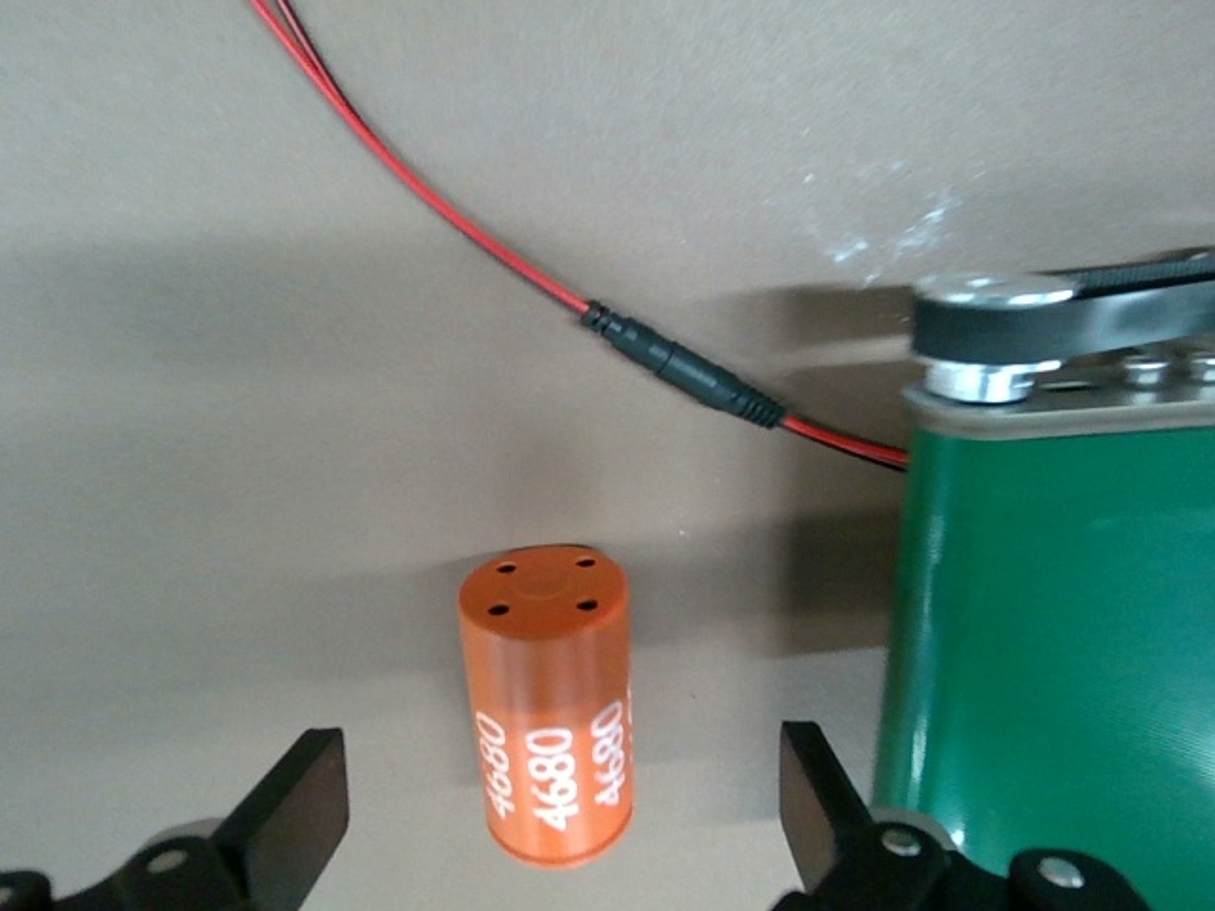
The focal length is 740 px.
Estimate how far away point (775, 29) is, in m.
0.169
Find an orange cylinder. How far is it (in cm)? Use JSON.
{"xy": [542, 608], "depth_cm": 18.9}
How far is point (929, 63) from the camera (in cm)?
17.5
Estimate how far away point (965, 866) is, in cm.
10.4
